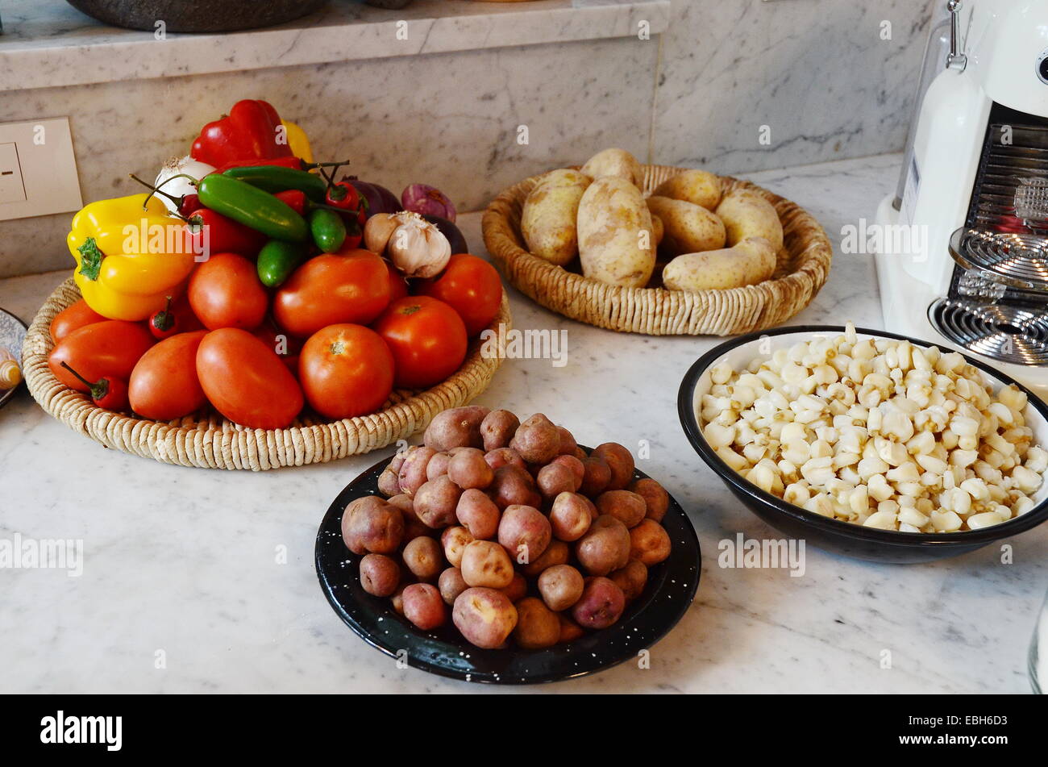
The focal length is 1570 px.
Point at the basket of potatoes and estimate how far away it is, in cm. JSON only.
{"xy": [656, 249], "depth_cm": 138.5}
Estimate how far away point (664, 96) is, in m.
1.58
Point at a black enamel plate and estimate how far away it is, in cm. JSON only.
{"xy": [509, 661], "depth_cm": 95.5}
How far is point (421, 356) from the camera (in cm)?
118.8
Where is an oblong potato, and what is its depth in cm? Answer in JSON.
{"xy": [722, 267], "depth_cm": 131.9}
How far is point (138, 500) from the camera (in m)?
1.12
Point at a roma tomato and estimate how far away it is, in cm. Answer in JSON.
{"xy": [332, 293], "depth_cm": 116.8}
